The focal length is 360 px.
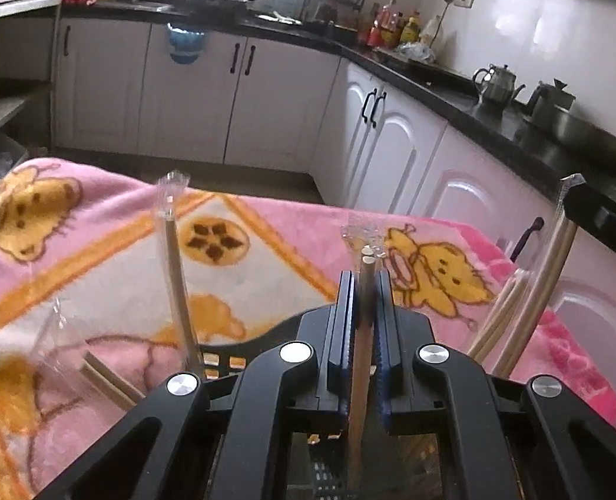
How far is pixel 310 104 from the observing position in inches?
58.66

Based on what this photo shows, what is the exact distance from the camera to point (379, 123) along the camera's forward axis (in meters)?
1.093

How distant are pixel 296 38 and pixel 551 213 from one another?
1221mm

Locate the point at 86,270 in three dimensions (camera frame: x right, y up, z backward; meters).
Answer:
(-0.238, -0.031, -0.337)

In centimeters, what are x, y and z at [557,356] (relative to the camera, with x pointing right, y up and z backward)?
(31.3, -15.3, -37.7)

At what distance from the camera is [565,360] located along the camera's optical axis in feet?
1.226

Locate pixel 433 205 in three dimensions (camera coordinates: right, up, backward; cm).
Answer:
(30.0, 10.4, -83.3)

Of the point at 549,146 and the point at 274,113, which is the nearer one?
the point at 549,146

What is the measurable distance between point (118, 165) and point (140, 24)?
606 mm

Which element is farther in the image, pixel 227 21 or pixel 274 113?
pixel 274 113

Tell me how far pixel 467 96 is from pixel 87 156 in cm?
155.3

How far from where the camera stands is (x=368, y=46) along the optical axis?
60.02 inches

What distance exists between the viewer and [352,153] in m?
1.282

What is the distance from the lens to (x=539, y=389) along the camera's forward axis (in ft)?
0.207

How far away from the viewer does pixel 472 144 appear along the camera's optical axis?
27.38 inches

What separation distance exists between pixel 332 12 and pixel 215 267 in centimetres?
174.1

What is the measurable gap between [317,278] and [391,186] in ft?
2.230

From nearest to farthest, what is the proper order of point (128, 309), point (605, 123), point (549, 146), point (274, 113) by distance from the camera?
point (128, 309), point (549, 146), point (605, 123), point (274, 113)

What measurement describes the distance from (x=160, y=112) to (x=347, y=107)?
31.03 inches

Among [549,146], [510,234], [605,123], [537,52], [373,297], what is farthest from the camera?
[537,52]

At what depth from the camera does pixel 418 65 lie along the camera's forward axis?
1014 millimetres

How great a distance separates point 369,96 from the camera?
1.125 metres

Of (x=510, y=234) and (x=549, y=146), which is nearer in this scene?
(x=510, y=234)
